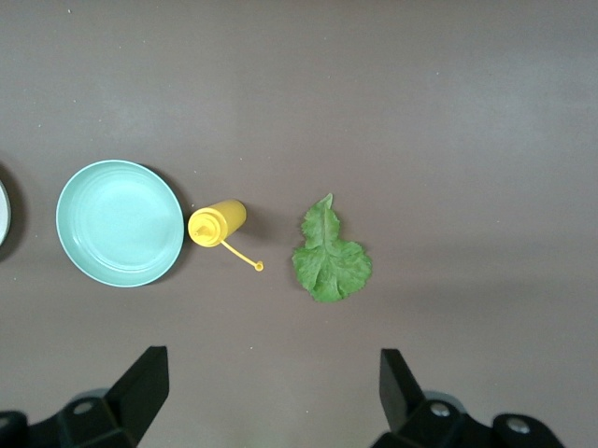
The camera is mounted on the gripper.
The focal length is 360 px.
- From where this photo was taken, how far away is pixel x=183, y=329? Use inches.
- 23.7 in.
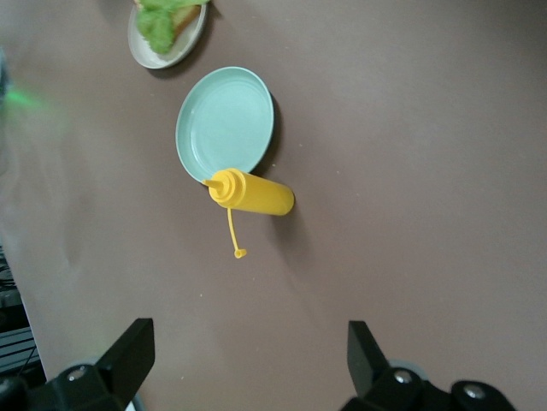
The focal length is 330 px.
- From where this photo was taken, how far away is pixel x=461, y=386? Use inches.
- 3.8 in.
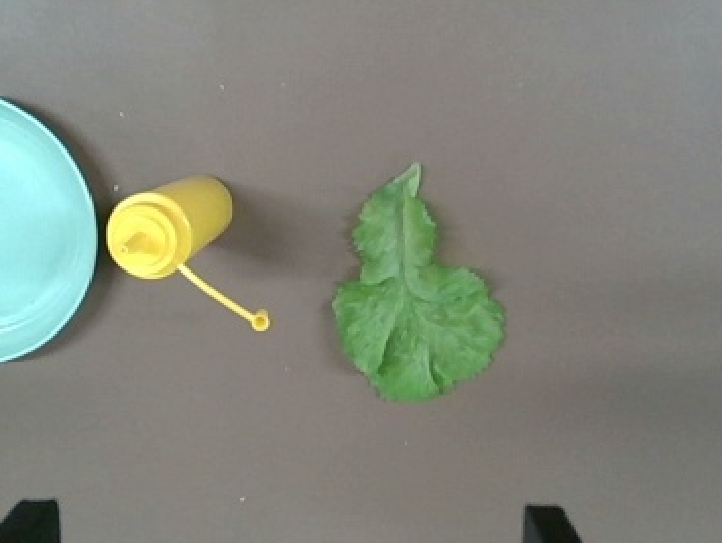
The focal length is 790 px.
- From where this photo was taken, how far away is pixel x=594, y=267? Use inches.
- 22.3 in.
